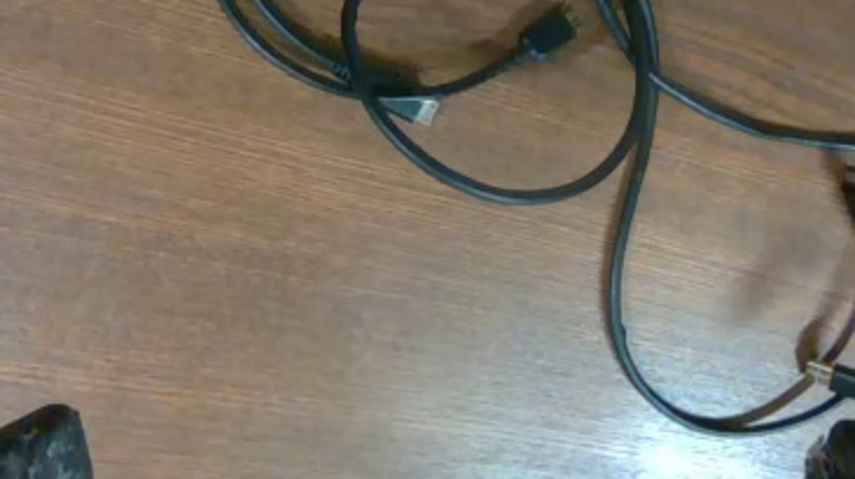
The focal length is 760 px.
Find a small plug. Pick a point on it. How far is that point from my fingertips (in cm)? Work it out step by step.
Where the fingertips would meet: pixel (461, 454), depth: about 9.5 cm
Small plug: pixel (547, 33), depth: about 32.8 cm
Ahead = object depth - fingertip depth = 32.8 - 9.5 = 23.3 cm
Right of the fingertips: about 3.5 cm
Down from the fingertips: about -9.9 cm
Total distance = sqrt(ahead^2 + right^2 + down^2) = sqrt(23.3^2 + 3.5^2 + (-9.9)^2) = 25.6 cm
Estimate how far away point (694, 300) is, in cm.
37.0
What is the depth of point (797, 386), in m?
0.394
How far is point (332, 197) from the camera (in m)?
0.318
